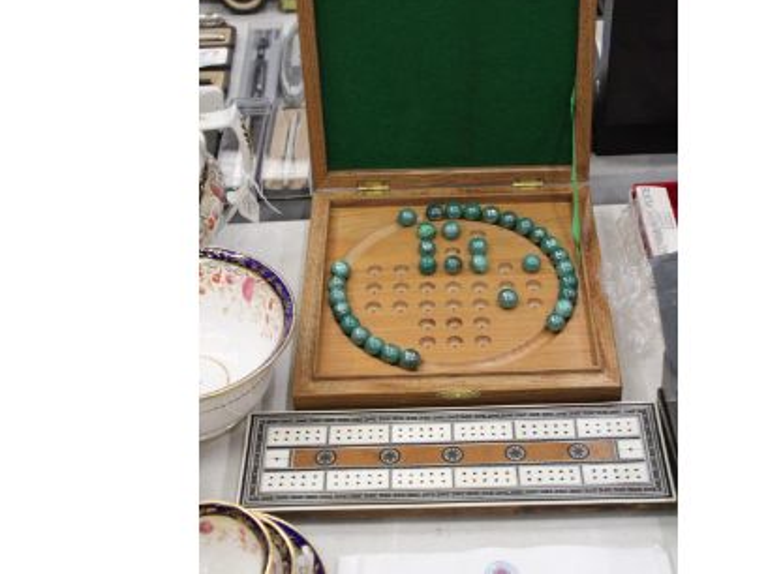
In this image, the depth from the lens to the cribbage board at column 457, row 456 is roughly 50.5 inches.
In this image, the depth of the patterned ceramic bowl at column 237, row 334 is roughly 53.4 inches.
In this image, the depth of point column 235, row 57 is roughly 69.1 inches.
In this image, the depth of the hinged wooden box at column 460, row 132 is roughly 58.8 inches.
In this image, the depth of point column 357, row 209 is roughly 58.9 inches.
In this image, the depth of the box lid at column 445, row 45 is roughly 57.4 inches.
